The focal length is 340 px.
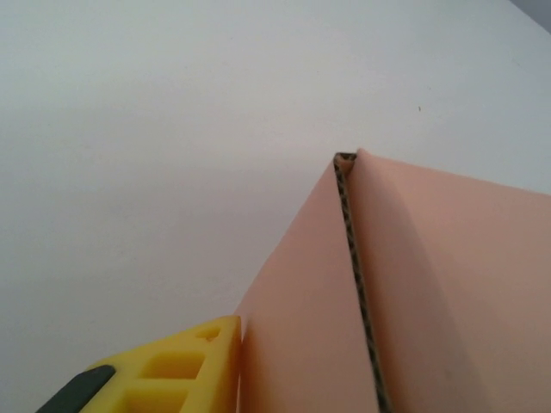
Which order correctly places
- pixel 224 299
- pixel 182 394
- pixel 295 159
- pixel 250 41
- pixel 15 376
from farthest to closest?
pixel 250 41, pixel 295 159, pixel 224 299, pixel 15 376, pixel 182 394

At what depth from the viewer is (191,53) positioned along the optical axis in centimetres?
21.4

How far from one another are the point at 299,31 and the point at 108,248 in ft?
0.733

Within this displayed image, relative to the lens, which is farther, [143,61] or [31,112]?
[143,61]

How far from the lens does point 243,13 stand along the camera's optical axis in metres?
0.258

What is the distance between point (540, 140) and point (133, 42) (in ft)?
1.093

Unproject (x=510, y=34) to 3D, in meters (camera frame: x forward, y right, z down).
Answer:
(0.416, 0.296, -0.214)

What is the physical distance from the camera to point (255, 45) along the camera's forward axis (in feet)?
0.786

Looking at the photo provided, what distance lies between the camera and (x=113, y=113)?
0.170m

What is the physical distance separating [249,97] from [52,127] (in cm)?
10.7

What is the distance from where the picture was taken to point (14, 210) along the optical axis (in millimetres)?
131

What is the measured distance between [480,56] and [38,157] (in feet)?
1.335

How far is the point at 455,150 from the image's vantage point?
24.5cm

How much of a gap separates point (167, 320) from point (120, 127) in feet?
0.322

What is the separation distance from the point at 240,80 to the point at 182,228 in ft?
0.370

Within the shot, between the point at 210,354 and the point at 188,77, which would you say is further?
the point at 188,77

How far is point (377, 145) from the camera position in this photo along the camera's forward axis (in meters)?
0.220

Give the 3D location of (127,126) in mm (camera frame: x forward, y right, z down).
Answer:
(169, -73, -40)

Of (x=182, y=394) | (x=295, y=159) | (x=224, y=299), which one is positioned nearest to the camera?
(x=182, y=394)

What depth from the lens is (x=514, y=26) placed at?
43.9 cm

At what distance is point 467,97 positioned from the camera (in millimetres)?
294

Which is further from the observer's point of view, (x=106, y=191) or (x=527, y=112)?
(x=527, y=112)

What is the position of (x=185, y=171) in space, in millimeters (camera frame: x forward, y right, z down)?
(165, -42, -17)
